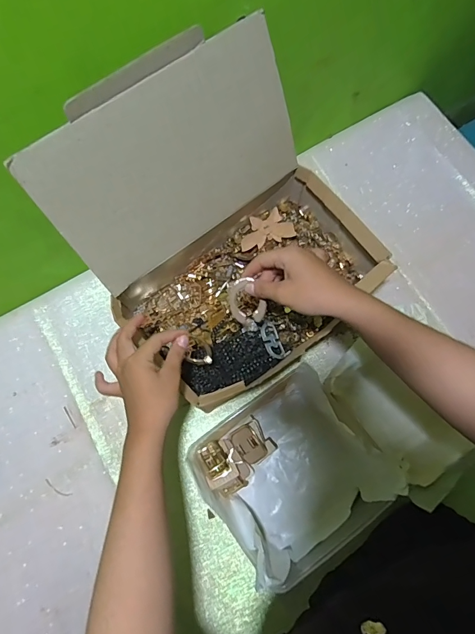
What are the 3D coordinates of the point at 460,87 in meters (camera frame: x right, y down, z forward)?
(0.465, -0.478, 0.802)

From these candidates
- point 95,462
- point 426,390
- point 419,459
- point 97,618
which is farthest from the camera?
point 95,462

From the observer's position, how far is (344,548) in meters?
0.468

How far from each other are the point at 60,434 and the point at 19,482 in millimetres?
81

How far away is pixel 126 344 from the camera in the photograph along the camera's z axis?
0.434 m

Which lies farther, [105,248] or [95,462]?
[95,462]

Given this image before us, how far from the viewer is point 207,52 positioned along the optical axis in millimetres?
401

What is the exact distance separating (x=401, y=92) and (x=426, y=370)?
1.697 feet

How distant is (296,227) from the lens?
601 millimetres

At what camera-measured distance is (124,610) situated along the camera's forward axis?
0.300 metres

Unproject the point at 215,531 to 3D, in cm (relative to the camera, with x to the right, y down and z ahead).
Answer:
(-3.0, 28.7, 51.5)

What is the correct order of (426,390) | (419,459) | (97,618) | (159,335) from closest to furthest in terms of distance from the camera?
(97,618) < (426,390) < (159,335) < (419,459)

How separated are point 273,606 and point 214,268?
0.456m

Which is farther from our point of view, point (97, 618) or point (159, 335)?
point (159, 335)

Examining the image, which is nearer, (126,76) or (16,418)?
(126,76)

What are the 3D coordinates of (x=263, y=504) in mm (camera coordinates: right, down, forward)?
(35, 254, 522)

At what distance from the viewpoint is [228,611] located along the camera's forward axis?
1.583ft

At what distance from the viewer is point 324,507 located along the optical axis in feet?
1.649

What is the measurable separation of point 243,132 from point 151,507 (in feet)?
1.397

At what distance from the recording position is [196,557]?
504 millimetres

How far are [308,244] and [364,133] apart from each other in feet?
0.880

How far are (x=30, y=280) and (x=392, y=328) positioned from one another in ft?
1.761

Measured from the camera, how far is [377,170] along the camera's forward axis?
656 millimetres
